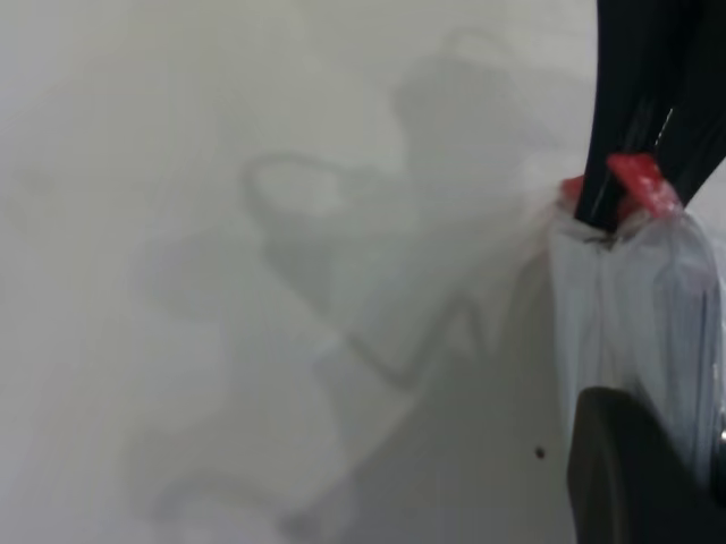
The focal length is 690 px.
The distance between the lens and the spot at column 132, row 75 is 34.1 centimetres.
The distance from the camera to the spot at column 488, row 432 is 27.5 centimetres.
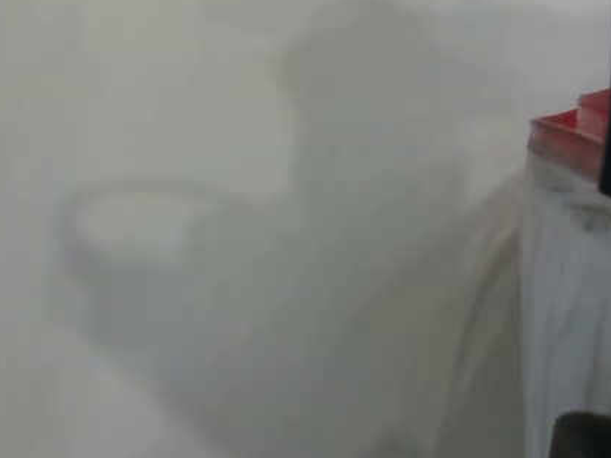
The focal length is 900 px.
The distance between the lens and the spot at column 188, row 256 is 30.0 centimetres.
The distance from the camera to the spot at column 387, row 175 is 33.9 centimetres.
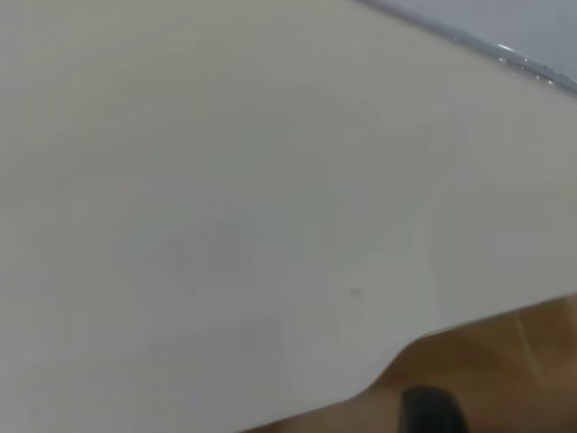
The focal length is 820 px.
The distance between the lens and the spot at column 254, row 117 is 51.7 centimetres.
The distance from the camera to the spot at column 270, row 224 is 50.0 centimetres.
